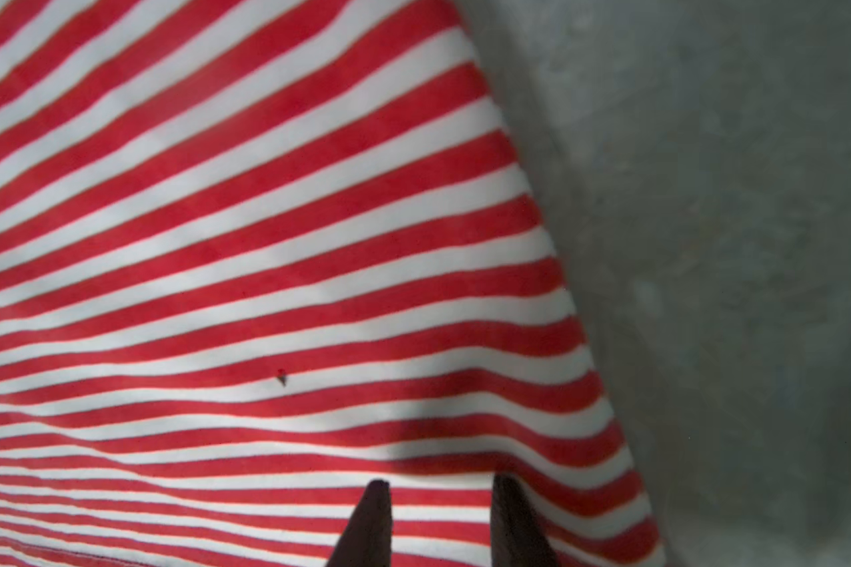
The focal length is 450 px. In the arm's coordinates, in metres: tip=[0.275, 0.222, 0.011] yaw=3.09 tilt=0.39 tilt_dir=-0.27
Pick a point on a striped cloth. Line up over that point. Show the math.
Striped cloth: at (175, 285)
Going straight down, the gripper lands at: (434, 504)
Gap right in the image ≈ -0.061 m
Gap up in the image ≈ 0.038 m
Image right, in the arm's axes = (cos(yaw), sin(yaw)) = (cos(3.09), sin(3.09)) = (-0.999, 0.052)
Image up, in the arm's axes = (-sin(yaw), cos(yaw)) = (-0.052, -0.999)
Move = gap right * image right + gap up * image up = -0.061 * (-0.999, 0.052) + 0.038 * (-0.052, -0.999) = (0.059, -0.041) m
New position = tip + move = (0.275, 0.222) + (0.059, -0.041) = (0.334, 0.181) m
Distance to move = sqrt(0.059^2 + (-0.041)^2) = 0.072 m
Lined up before the move (within 0.02 m)? 0.072 >= 0.02, so no
